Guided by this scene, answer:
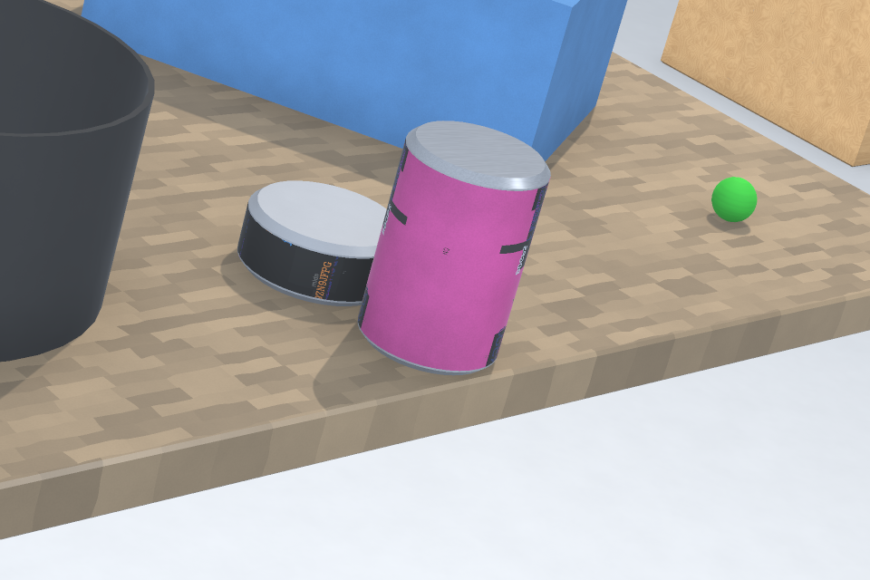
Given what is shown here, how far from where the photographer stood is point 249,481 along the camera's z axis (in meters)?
2.480

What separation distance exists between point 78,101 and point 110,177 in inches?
4.68

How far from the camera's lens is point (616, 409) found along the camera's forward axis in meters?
2.862

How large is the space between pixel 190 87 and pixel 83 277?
1.229 ft

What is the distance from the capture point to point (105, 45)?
1.153m

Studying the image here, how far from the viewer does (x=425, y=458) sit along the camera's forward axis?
2626mm

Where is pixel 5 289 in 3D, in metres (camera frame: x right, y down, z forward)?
(-0.192, 0.000, 1.047)

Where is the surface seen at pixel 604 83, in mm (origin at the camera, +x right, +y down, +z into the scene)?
(119, -146, 1651)

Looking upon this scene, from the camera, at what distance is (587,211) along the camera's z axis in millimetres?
1421

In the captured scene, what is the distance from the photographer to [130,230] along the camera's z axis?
1229mm

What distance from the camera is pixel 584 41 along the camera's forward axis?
1.459 m

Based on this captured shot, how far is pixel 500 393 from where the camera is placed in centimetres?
119.4

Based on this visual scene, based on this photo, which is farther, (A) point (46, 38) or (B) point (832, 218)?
(B) point (832, 218)

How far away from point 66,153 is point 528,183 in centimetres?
23.2

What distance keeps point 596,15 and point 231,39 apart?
23.0 cm

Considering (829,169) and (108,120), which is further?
(829,169)

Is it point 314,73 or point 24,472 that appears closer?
point 24,472
